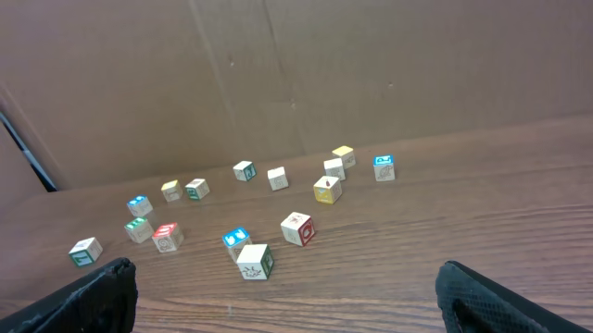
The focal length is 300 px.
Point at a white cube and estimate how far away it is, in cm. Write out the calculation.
Pixel: (256, 260)
Edge pixels: (237, 262), (273, 262)
Size in the image = 273 − 237 = 36 px
Physical size ≈ 4.5 cm
Distance from the camera = focal length × physical size / size in the image = 300 × 4.5 / 36 = 37.5 cm
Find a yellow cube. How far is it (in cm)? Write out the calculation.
Pixel: (326, 188)
Edge pixels: (314, 190), (341, 190)
Size in the image = 341 − 314 = 27 px
Physical size ≈ 4.1 cm
Distance from the camera = focal length × physical size / size in the image = 300 × 4.1 / 27 = 45.6 cm
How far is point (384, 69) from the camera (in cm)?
54.7
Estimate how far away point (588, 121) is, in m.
0.48
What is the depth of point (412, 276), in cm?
30.5
